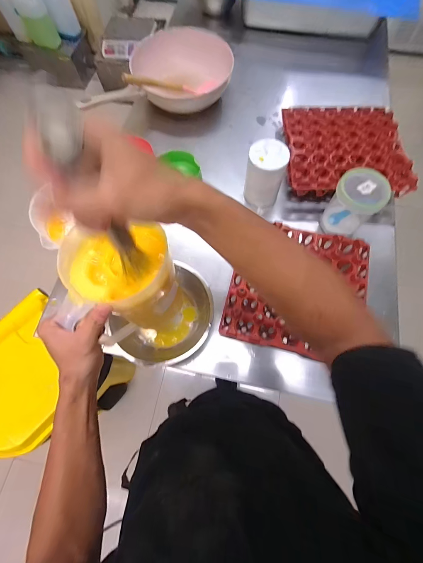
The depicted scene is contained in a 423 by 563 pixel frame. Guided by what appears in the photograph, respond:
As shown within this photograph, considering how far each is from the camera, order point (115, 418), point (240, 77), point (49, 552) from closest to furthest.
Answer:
point (49, 552) → point (240, 77) → point (115, 418)

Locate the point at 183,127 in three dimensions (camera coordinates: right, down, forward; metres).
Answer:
(-0.091, -0.502, 0.841)

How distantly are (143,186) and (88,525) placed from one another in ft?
1.321

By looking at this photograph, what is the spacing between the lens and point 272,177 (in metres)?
0.621

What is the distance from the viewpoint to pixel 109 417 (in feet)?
4.166

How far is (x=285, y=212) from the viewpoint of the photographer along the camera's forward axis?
72.0 centimetres

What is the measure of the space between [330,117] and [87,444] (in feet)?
2.998

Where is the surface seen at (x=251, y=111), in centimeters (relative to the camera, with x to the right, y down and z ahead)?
(12.7, -53.7, 81.3)

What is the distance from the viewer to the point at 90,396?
12.88 inches

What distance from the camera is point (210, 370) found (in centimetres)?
116.0

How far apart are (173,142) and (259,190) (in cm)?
38.3

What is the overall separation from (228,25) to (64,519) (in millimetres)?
1453

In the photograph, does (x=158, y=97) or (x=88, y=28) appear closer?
(x=158, y=97)

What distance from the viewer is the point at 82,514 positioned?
1.020 ft

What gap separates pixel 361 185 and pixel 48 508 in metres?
0.723

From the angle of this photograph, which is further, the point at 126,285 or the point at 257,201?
the point at 257,201

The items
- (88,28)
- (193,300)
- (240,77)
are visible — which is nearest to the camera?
(193,300)

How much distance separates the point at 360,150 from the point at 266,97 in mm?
357

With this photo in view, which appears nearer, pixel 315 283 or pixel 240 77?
pixel 315 283

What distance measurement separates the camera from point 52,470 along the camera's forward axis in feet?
1.018

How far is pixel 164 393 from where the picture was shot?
1.296 metres

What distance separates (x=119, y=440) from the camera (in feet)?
4.092

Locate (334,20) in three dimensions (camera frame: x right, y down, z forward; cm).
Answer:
(42.9, -91.6, 90.5)
